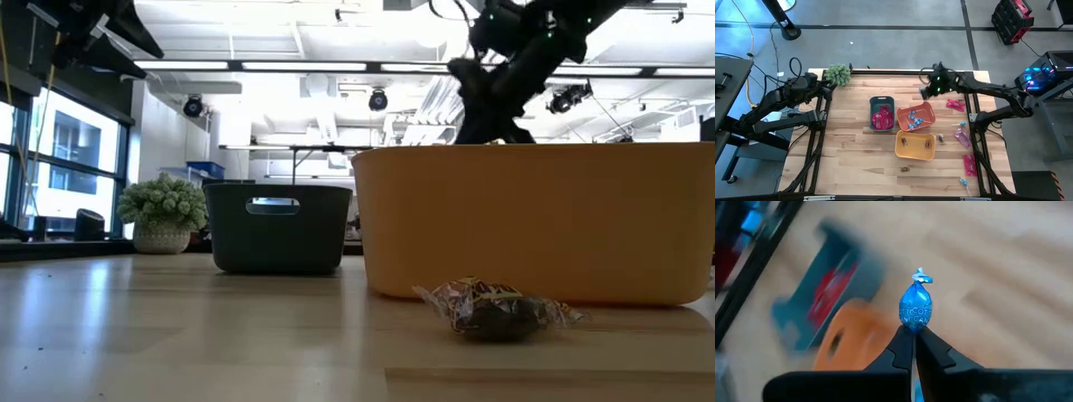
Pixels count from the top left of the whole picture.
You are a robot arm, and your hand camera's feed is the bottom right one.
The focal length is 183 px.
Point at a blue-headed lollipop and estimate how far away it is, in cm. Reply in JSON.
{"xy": [915, 307], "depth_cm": 9.6}
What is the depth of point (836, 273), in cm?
35.4
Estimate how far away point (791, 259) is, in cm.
46.8
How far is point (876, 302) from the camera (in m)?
0.316
